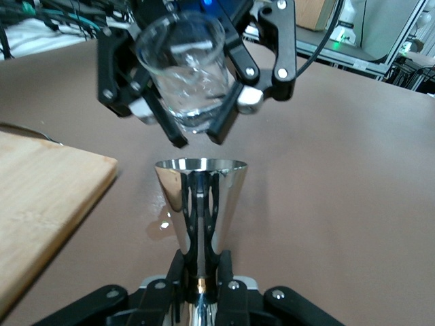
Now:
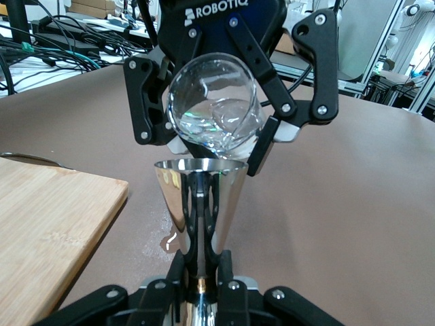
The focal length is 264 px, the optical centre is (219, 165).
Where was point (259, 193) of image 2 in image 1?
[260, 178]
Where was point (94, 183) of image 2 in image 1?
[80, 160]
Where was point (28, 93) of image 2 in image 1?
[25, 59]
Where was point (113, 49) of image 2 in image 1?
[122, 15]
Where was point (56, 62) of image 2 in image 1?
[59, 27]
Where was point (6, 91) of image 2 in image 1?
[2, 55]
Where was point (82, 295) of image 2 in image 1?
[53, 282]
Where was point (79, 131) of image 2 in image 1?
[74, 102]
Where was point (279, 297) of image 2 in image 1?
on the gripper
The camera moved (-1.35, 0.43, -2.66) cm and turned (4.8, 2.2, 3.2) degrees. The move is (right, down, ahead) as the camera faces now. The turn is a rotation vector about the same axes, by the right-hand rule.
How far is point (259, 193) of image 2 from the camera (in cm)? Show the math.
In image 1: (260, 178)
Lens distortion: small
Corrected for the turn = (260, 178) rotated by (-4.8, -2.2, -3.2) degrees = (251, 198)
Disparity in x = 251 - 259 = -8 px, too small to triangulate
Depth ≈ 35.7 cm
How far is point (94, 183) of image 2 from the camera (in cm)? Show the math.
In image 1: (80, 160)
Lens distortion: small
Corrected for the turn = (80, 160) rotated by (-4.8, -2.2, -3.2) degrees = (67, 191)
Disparity in x = 67 - 94 = -27 px
Pixels from centre = 67 - 219 = -152 px
Depth = (focal length · move right - pixels from centre · move ahead) / disparity = (264 · (-1.35) - (-152) · (-2.66)) / (-27) = (-356.4 - 404.32) / (-27) = -760.72 / (-27) = 28.2 cm
